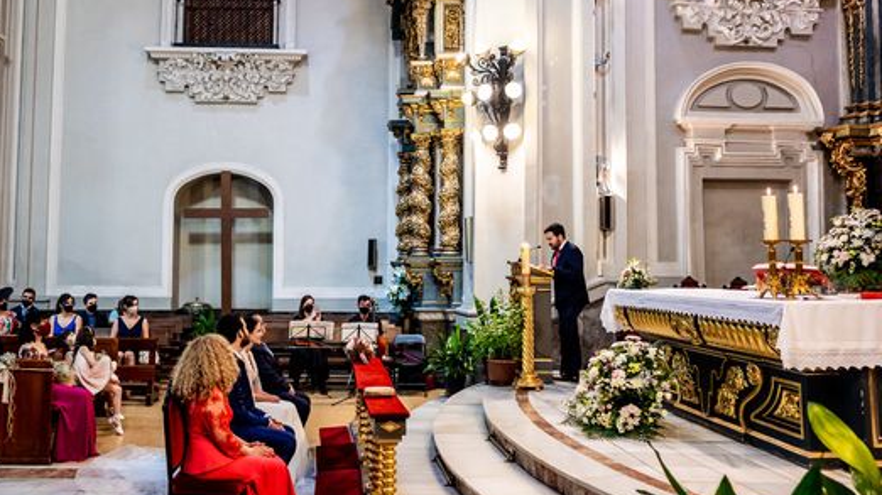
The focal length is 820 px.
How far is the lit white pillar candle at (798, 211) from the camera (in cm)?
489.1
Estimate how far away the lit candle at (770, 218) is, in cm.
517.2
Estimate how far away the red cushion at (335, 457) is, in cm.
589.8
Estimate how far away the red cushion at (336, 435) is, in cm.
641.0
